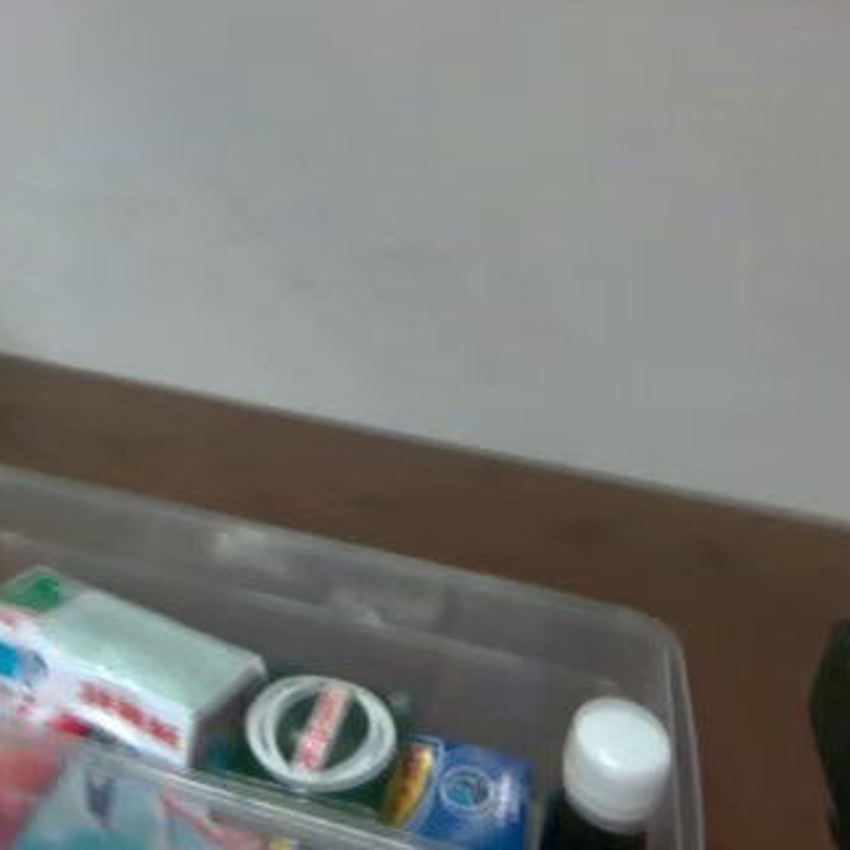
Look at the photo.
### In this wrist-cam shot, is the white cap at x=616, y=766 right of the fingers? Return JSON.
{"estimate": true}

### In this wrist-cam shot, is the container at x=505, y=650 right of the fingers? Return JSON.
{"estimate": true}

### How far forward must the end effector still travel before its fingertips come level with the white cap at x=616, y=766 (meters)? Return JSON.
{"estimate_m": 0.107}

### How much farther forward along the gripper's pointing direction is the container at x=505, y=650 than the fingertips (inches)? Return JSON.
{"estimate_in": 8.0}

